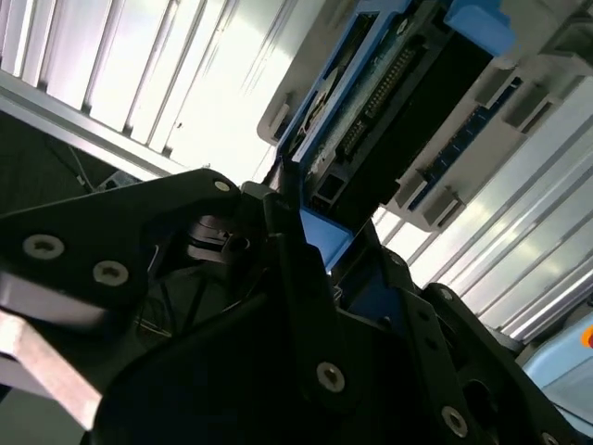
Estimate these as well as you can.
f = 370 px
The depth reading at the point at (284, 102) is 32 cm.
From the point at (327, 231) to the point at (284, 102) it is 22 cm.
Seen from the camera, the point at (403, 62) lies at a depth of 11 cm.
